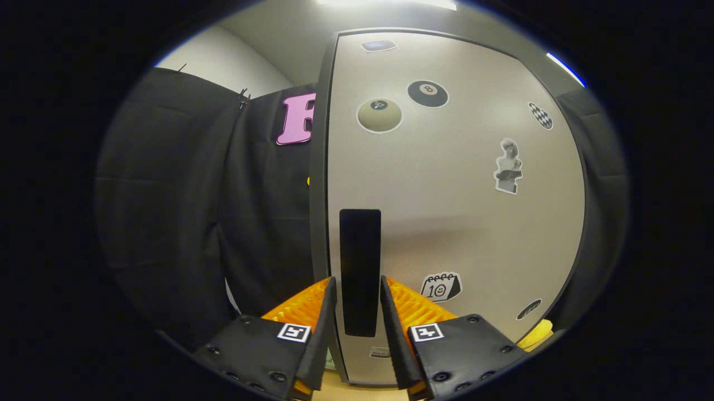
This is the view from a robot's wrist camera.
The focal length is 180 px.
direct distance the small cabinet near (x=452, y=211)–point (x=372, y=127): 113 millimetres
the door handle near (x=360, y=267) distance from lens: 132 millimetres
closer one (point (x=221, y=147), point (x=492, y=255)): Point (x=492, y=255)
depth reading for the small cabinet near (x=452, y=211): 137 millimetres
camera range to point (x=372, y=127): 150 millimetres
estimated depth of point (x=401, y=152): 145 millimetres
